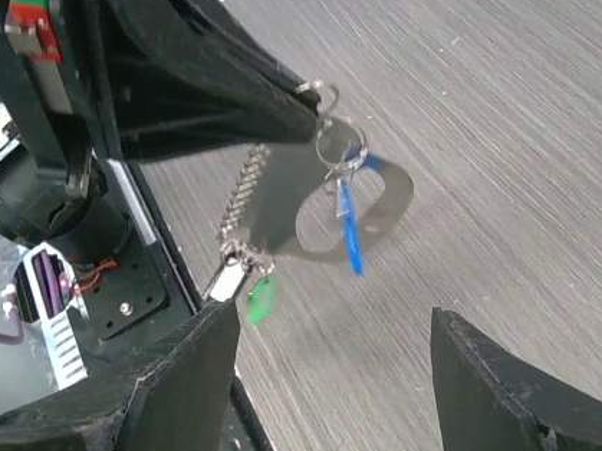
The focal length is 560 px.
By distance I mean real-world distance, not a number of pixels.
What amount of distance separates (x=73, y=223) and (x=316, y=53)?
11.61 inches

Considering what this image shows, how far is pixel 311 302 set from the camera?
0.454 meters

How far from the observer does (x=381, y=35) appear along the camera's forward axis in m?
0.581

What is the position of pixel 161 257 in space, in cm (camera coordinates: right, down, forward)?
(-12.5, 3.0, 51.8)

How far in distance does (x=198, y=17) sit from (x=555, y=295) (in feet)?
1.070

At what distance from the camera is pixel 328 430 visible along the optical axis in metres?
0.399

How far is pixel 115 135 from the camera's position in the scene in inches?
7.86

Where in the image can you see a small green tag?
(260, 299)

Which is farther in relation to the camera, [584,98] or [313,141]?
[584,98]

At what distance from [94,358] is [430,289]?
0.287 metres

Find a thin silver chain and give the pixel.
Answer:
[246,197]

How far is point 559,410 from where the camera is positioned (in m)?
0.077

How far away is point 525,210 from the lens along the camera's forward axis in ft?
1.440

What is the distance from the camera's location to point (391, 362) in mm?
410

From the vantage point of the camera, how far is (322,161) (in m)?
0.254

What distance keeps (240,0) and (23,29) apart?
22.75 inches

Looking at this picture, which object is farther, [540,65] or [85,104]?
[540,65]

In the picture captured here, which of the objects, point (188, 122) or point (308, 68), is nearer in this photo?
point (188, 122)

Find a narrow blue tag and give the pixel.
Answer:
(349,234)

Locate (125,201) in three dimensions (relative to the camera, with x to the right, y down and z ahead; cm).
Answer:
(-16.9, -2.2, 55.8)

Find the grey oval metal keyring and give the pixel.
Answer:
(395, 191)
